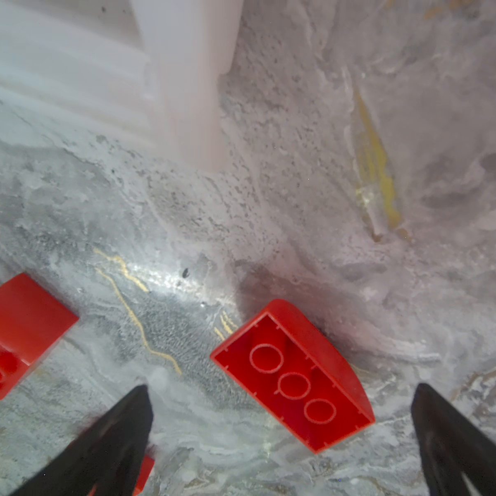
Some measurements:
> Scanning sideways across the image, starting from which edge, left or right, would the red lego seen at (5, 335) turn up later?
right
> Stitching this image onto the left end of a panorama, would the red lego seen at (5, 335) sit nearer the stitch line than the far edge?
no
